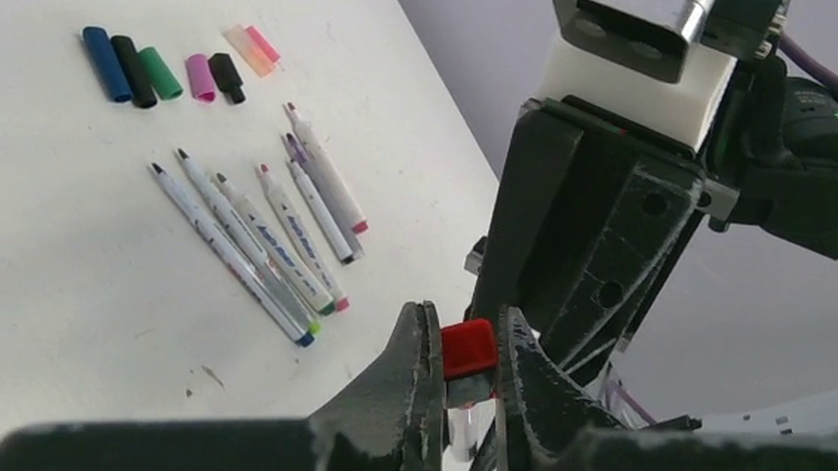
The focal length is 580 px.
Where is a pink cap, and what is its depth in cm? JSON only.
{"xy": [199, 71], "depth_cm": 37.2}
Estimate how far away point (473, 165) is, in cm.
69.2
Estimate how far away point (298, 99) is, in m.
0.461
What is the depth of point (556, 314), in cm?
19.5
